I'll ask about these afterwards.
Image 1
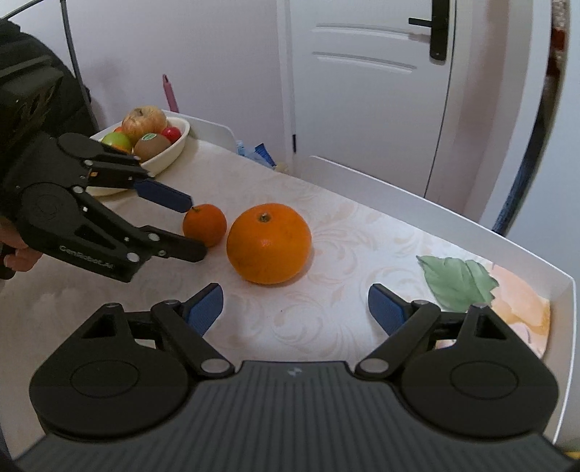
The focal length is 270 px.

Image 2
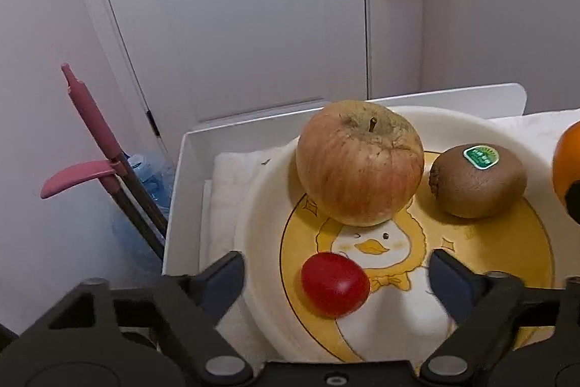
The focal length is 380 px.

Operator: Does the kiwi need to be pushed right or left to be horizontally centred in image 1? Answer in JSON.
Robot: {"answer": "right"}
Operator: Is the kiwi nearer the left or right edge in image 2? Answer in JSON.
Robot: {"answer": "right"}
